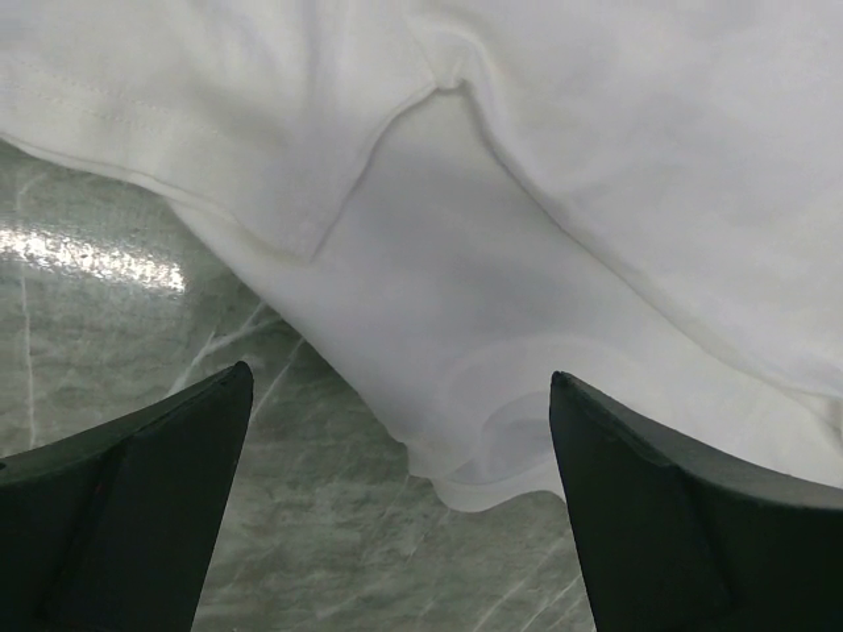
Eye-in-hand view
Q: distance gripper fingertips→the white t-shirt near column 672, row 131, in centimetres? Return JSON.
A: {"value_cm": 15.4}
